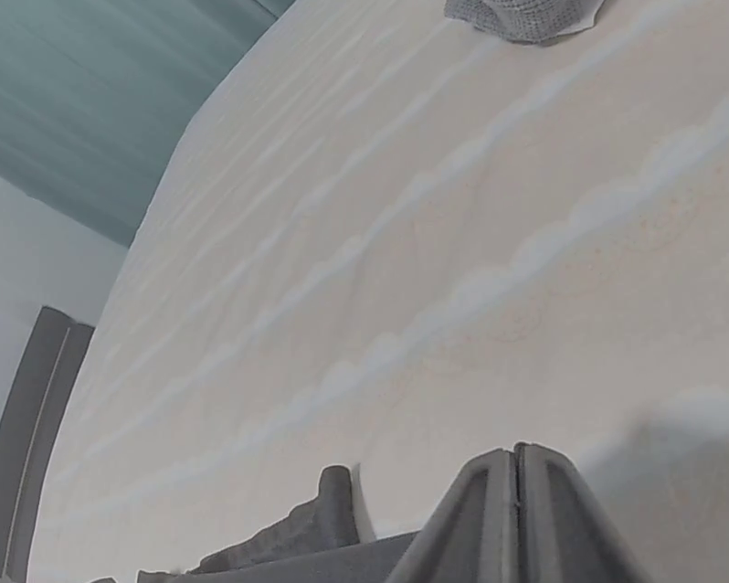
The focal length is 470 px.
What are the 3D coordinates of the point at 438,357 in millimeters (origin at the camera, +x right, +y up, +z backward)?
(27, -25, -180)

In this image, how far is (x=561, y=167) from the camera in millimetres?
165

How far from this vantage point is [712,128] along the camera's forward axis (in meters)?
0.117

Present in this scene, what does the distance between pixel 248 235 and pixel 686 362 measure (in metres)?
0.372

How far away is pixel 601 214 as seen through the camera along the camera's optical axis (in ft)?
0.469

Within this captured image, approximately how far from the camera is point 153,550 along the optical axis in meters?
0.334

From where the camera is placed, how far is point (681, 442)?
0.100m

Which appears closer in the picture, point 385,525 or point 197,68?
point 385,525

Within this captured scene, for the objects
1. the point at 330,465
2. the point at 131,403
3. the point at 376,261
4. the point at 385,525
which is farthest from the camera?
the point at 131,403

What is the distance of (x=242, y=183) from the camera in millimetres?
518

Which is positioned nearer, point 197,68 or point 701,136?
point 701,136

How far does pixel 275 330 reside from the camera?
299mm

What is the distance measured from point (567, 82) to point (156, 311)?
1.769 ft

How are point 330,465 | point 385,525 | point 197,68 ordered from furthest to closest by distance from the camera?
point 197,68, point 330,465, point 385,525

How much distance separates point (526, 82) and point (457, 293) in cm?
11.0

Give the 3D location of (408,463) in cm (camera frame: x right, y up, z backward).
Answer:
(1.4, -6.3, -17.2)

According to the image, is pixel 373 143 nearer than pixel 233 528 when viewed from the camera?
No

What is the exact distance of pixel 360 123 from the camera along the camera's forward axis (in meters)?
0.336

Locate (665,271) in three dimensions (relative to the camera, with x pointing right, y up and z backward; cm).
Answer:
(8.5, 0.4, -11.8)

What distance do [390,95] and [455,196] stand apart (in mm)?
145

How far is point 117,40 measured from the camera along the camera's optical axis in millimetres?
1548

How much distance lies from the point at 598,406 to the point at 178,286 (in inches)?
19.84

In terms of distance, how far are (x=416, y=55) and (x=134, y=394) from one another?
0.449 meters
